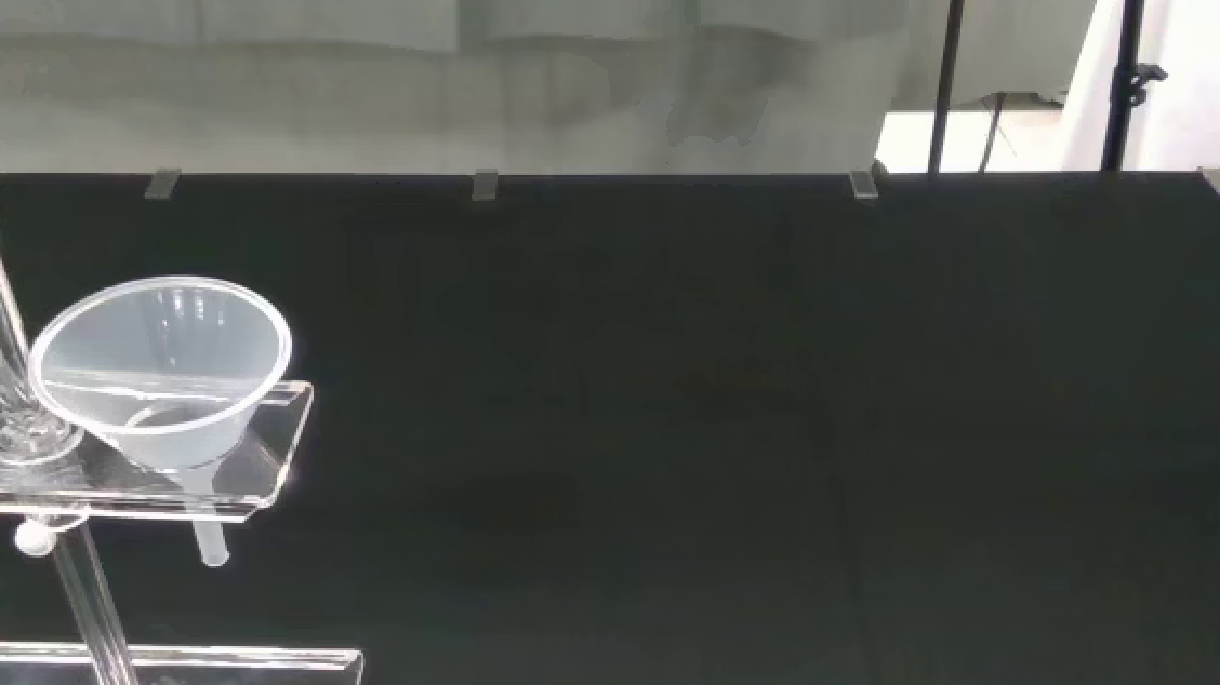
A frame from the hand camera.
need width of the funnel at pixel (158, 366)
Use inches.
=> I'd say 3.2in.
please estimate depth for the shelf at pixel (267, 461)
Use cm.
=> The depth is 49.9cm.
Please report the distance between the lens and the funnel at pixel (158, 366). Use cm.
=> Depth: 51.2cm.
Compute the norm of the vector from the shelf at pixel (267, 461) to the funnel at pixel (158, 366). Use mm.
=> About 60mm.
